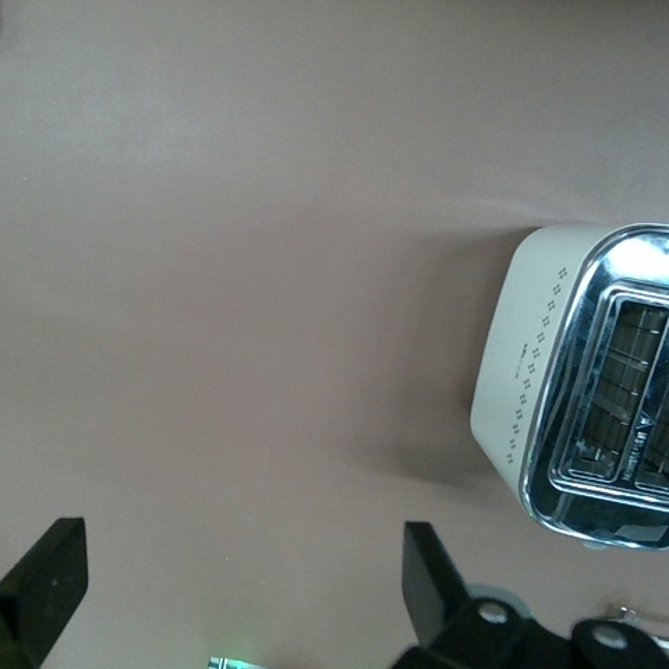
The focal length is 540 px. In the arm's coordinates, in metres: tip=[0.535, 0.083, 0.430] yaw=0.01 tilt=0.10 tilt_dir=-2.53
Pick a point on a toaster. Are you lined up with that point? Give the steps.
Toaster: at (598, 418)
Where the gripper would land: (304, 323)
Offset right in the image: about 0.242 m
Offset up in the image: about -0.055 m
Image right, in the arm's axes = (cos(yaw), sin(yaw)) = (cos(0.01), sin(0.01)) = (1.000, 0.010)
Image up, in the arm's axes = (-sin(yaw), cos(yaw)) = (-0.010, 1.000)
Move = offset right * image right + offset up * image up = 0.242 * (1.000, 0.010) + (-0.055) * (-0.010, 1.000) = (0.243, -0.053) m
Goal = tip + move = (0.535, 0.083) + (0.243, -0.053) = (0.778, 0.030) m
Distance to move = sqrt(0.243^2 + (-0.053)^2) = 0.249 m
Lined up (within 0.02 m)? 0.249 >= 0.02, so no
